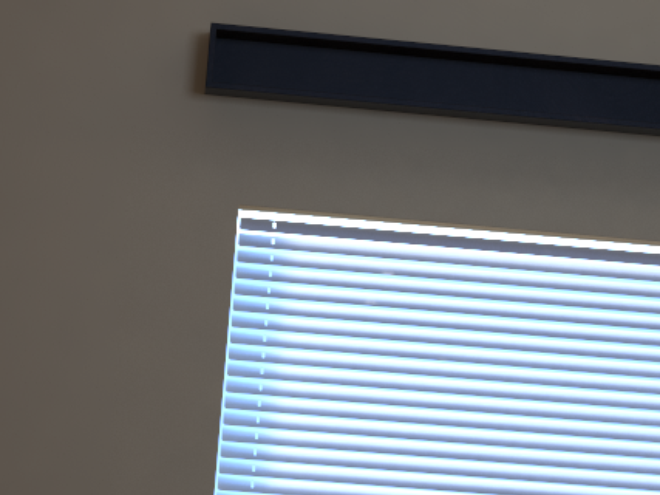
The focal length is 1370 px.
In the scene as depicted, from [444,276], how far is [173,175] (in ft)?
3.66

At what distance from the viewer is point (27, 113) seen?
15.2 ft

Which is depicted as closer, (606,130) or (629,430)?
(606,130)

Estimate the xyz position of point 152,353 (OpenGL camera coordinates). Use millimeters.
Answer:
(-609, -362, -4662)

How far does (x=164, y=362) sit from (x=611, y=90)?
181 centimetres

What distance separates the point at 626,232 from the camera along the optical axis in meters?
4.84

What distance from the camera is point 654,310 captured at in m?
5.20

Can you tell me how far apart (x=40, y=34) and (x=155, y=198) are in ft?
2.23

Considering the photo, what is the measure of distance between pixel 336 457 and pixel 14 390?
1228mm

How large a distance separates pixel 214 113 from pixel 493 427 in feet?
5.18

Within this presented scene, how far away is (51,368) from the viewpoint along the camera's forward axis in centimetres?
462

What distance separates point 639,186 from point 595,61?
50cm

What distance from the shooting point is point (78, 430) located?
463 centimetres

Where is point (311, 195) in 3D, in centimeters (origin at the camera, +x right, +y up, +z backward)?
(-7, 18, -472)

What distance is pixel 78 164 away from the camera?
4.64m

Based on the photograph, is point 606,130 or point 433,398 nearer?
point 606,130

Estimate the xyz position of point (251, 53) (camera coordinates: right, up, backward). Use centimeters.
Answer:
(-27, 66, -467)

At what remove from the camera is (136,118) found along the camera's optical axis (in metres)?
4.66

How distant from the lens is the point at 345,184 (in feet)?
15.5

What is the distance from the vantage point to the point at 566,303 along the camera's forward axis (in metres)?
5.17

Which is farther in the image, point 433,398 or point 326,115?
point 433,398
